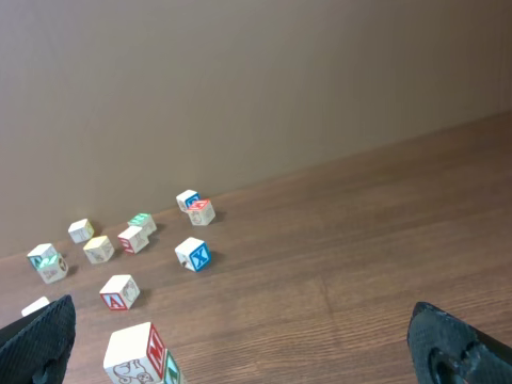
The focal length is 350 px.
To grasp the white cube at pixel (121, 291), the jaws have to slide left.
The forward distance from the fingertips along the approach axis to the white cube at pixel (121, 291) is 25.2 centimetres.
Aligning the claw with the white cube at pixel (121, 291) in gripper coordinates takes 14.6 centimetres to the left and 20.9 centimetres down.
